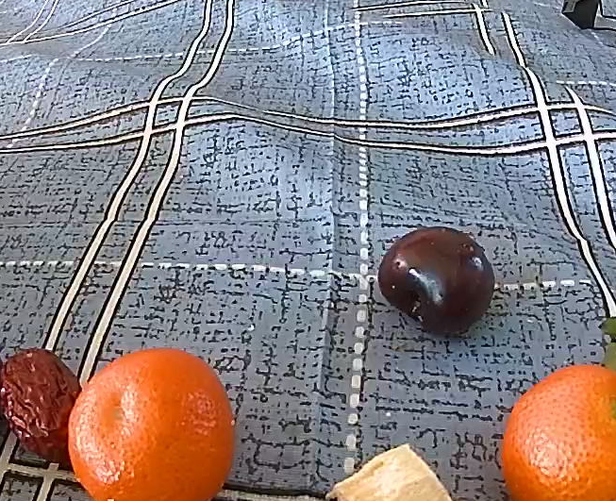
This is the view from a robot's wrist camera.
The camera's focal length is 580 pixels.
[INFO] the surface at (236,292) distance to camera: 159 mm
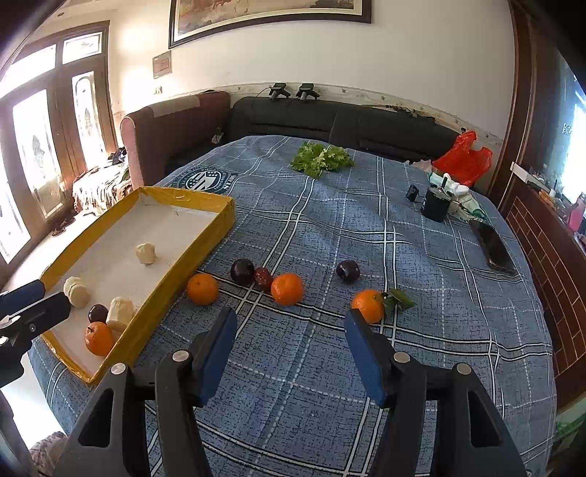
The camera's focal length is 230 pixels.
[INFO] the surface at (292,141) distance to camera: 667 mm
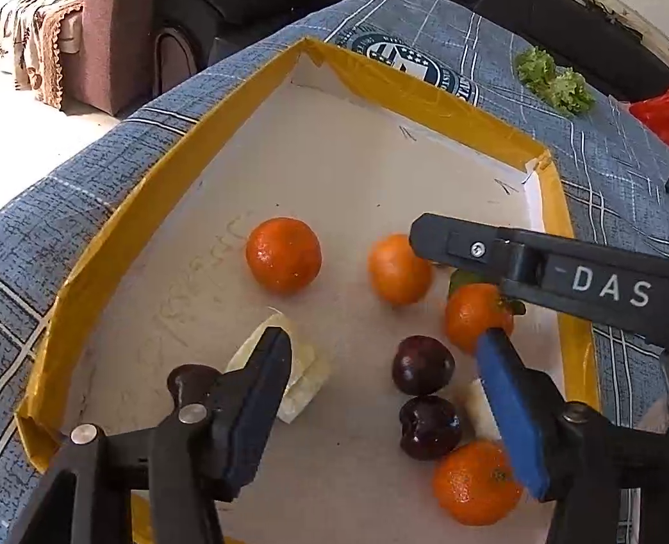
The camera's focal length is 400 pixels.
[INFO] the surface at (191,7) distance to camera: 965 mm
